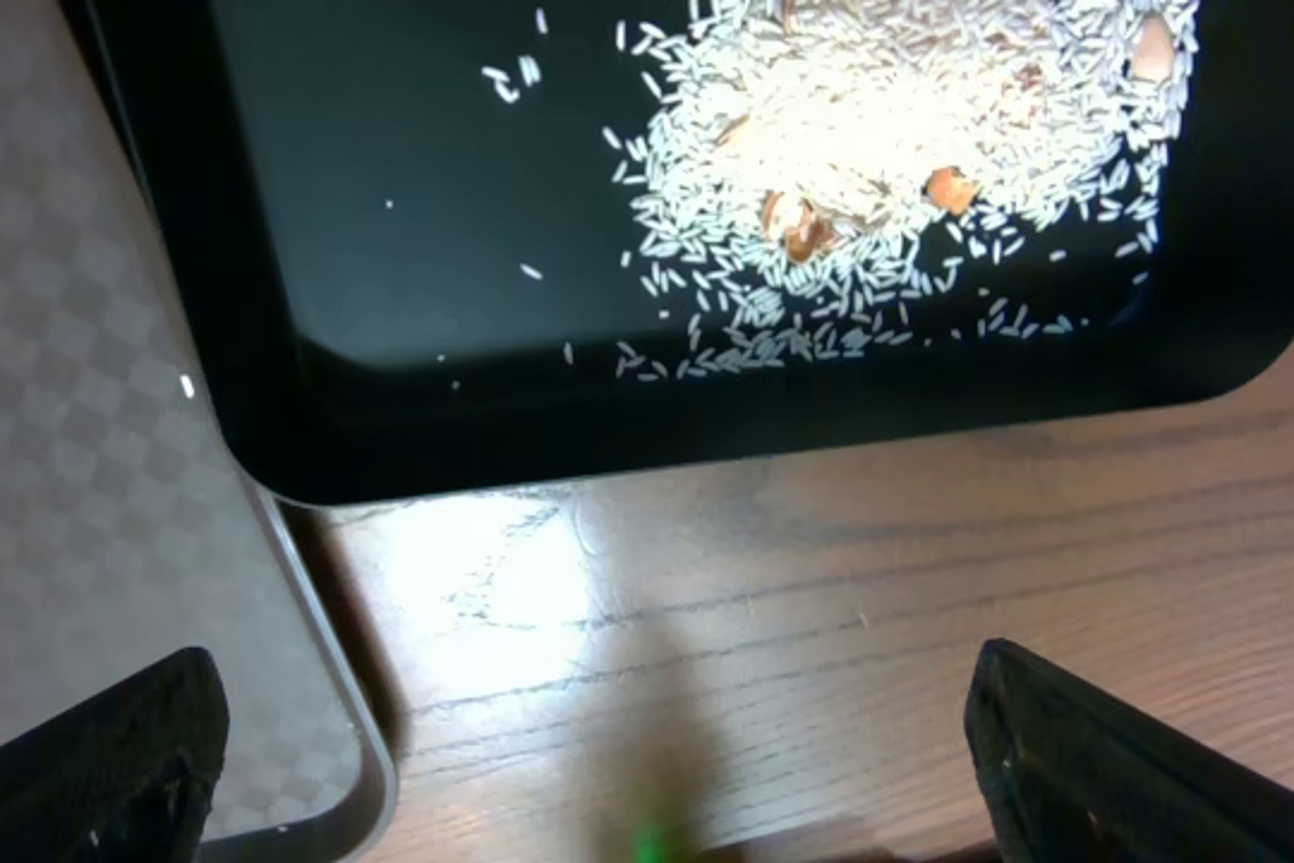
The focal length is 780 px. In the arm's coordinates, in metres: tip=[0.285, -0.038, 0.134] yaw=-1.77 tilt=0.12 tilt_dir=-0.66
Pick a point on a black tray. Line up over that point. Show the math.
Black tray: pixel (339, 286)
Going straight down, the gripper lands at: (558, 390)
Offset right in the picture ≈ -0.061 m
Offset up in the picture ≈ 0.031 m
Picture right, in the arm's axes = (cos(yaw), sin(yaw)) = (cos(-1.77), sin(-1.77)) = (-0.198, -0.980)
Picture up, in the arm's axes = (-sin(yaw), cos(yaw)) = (0.980, -0.198)
Move = offset right × picture right + offset up × picture up = -0.061 × (-0.198, -0.980) + 0.031 × (0.980, -0.198) = (0.042, 0.054) m
Target = tip + move = (0.285, -0.038) + (0.042, 0.054) = (0.327, 0.016) m
Length of the move = √(0.042² + 0.054²) = 0.068 m
Lined up before moving (within 0.02 m)? 0.068 ≥ 0.02, so no
